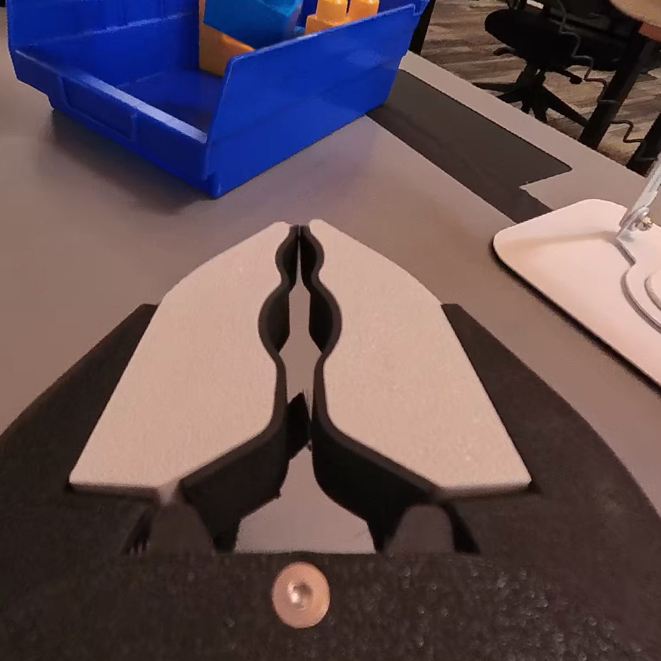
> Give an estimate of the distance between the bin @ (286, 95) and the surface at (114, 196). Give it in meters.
Around 0.136 m.
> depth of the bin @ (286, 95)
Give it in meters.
About 0.310 m from the camera.
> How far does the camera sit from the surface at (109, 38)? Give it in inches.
I'd estimate 14.7 in.
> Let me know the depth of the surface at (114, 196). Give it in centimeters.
It's 30.6 cm away.
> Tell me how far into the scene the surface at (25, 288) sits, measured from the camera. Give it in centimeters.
Estimated at 24.4 cm.
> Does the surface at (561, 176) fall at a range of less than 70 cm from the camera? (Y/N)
Y
